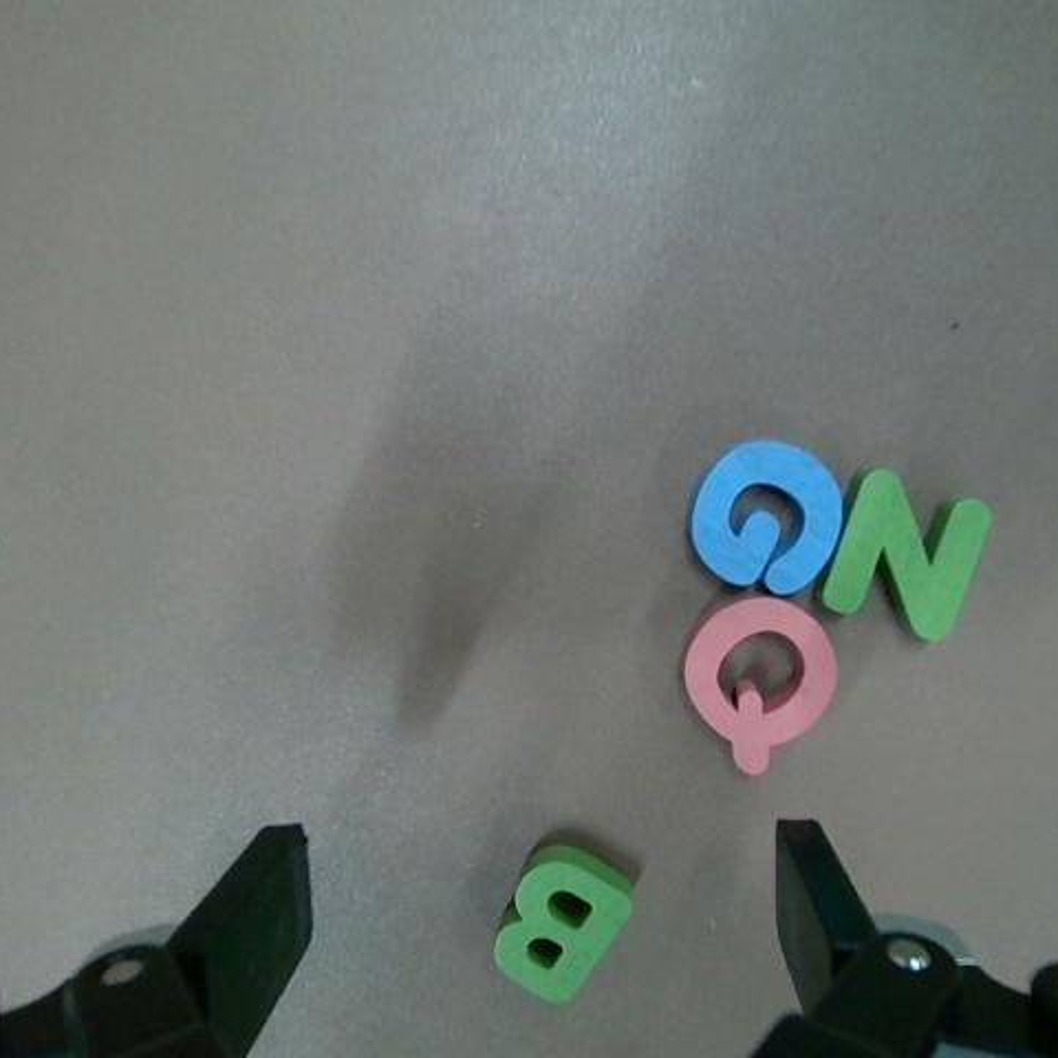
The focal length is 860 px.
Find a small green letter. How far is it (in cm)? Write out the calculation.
Pixel: (571, 909)
Opposite edges: (516, 982), (596, 861)
Size in the image = √((596 − 516)² + (982 − 861)²) = 145 px
Physical size ≈ 3.3 cm
Distance from the camera = focal length × physical size ÷ size in the image = 860 × 3.3 ÷ 145 = 19.6 cm
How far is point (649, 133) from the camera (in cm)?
17.4
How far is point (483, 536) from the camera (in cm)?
18.4
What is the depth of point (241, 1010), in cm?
12.2
